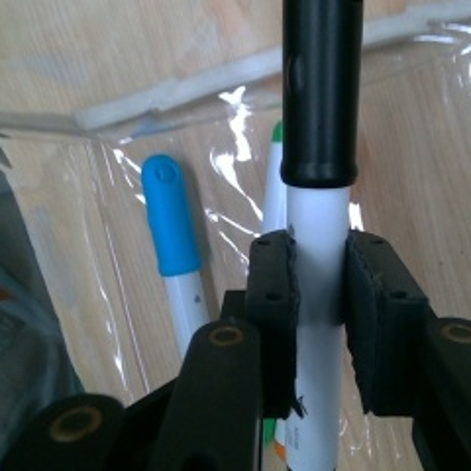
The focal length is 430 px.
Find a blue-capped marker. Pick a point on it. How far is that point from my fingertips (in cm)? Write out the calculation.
Where the fingertips would meet: pixel (313, 260), depth ~ 11.2 cm
Blue-capped marker: pixel (163, 185), depth ~ 16.3 cm
Forward = object depth - fingertip depth = 16.3 - 11.2 = 5.1 cm
Right of the fingertips ~ -5.3 cm
Down from the fingertips ~ -2.6 cm
Straight-line distance = sqrt(forward**2 + right**2 + down**2) = sqrt(5.1**2 + (-5.3)**2 + (-2.6)**2) = 7.8 cm
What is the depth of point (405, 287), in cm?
8.1
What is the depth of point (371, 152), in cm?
16.4
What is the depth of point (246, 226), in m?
0.175
